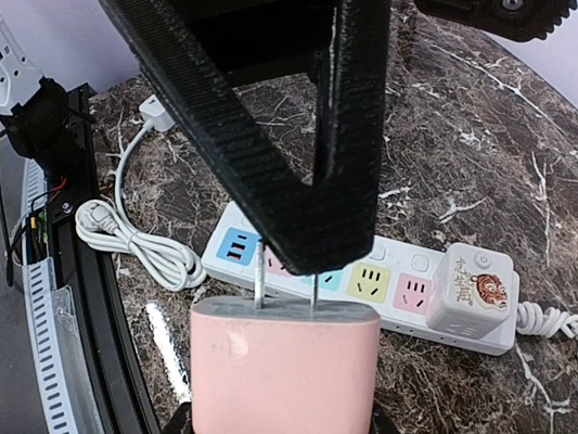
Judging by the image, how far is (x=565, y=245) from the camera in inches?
13.60

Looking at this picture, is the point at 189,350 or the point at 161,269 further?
the point at 161,269

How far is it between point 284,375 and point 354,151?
46 mm

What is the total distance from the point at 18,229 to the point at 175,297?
0.910 ft

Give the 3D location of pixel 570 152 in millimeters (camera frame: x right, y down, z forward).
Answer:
(397, -95, 416)

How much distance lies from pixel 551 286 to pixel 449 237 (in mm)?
129

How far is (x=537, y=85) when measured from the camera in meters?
0.494

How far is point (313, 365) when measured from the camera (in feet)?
0.230

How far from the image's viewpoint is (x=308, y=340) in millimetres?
70

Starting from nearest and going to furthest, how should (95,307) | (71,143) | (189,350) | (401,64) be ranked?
(189,350) → (95,307) → (71,143) → (401,64)

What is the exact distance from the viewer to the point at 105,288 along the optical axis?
1.218 ft

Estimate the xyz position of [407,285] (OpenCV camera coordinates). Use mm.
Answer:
(104, 60, 312)

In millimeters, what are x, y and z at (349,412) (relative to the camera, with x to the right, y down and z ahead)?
(13, 41, 70)

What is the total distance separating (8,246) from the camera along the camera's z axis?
394 millimetres

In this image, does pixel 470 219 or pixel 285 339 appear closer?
pixel 285 339

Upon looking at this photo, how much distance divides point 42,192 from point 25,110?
15.2 centimetres

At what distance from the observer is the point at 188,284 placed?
0.353 m

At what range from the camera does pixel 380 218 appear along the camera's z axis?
386 millimetres

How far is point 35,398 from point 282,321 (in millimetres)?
392

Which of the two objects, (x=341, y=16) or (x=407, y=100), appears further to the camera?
(x=407, y=100)

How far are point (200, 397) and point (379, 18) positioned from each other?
0.286 ft

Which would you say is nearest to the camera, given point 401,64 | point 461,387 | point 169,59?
point 169,59

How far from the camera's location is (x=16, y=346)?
0.331 m
